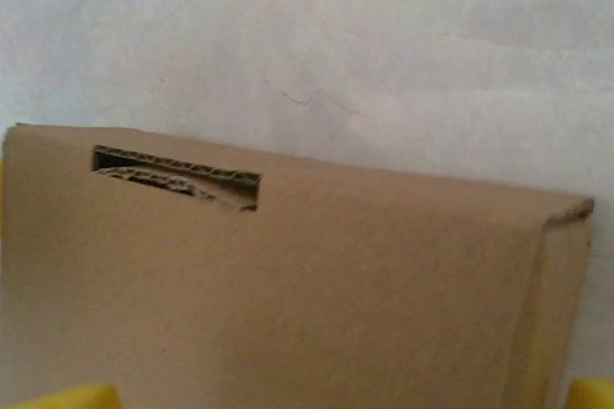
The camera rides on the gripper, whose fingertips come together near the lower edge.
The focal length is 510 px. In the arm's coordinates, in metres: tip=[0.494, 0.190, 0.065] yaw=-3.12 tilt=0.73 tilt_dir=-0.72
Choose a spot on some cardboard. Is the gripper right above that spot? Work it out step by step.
Cardboard: pixel (329, 341)
Where the gripper would land: (351, 402)
Gap right in the picture ≈ -0.004 m
Gap up in the picture ≈ 0.012 m
Picture right, in the arm's axes = (cos(yaw), sin(yaw)) = (cos(-3.12), sin(-3.12)) = (-1.000, -0.022)
Picture up, in the arm's axes = (-sin(yaw), cos(yaw)) = (0.022, -1.000)
Move = gap right × picture right + gap up × picture up = -0.004 × (-1.000, -0.022) + 0.012 × (0.022, -1.000) = (0.004, -0.012) m
Target = tip + move = (0.494, 0.190) + (0.004, -0.012) = (0.498, 0.178) m
Distance to move = √(0.004² + (-0.012)²) = 0.013 m
Lined up (within 0.02 m)? 0.013 < 0.02, so yes
